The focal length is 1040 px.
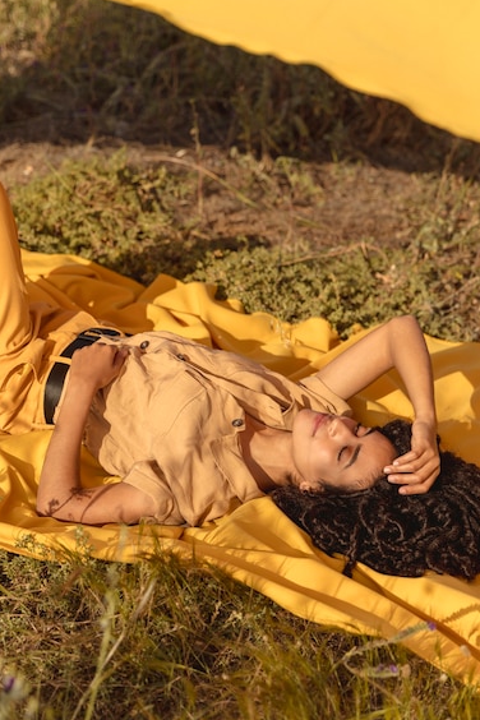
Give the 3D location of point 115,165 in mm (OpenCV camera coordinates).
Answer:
(-659, -1031, 5530)

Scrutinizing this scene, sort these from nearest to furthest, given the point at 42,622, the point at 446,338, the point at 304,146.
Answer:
the point at 42,622
the point at 446,338
the point at 304,146

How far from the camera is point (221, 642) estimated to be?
2.99 meters

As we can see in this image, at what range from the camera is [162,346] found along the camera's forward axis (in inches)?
147

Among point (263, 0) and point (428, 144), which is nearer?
point (263, 0)

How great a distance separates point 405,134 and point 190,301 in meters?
2.65

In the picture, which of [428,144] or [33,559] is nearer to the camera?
[33,559]

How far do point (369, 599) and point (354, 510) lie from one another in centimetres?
32

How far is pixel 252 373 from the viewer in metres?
3.68

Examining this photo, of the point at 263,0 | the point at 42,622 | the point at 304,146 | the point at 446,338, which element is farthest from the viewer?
the point at 304,146

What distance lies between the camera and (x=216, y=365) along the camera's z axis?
369cm

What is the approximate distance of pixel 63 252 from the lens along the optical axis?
511 centimetres

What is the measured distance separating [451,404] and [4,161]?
10.6 feet

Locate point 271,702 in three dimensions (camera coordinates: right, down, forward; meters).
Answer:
(0.08, 0.87, 2.66)

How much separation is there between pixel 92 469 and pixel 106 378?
385 millimetres

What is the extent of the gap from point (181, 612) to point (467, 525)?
938mm

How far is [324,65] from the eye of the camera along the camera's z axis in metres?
4.04

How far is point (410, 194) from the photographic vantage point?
6.13 metres

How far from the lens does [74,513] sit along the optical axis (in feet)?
11.0

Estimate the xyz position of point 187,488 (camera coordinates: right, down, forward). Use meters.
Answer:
(-0.17, 0.41, 3.35)

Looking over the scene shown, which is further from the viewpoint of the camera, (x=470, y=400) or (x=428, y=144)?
(x=428, y=144)

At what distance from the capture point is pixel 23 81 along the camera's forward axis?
6866mm

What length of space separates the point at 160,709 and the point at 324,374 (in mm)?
1459
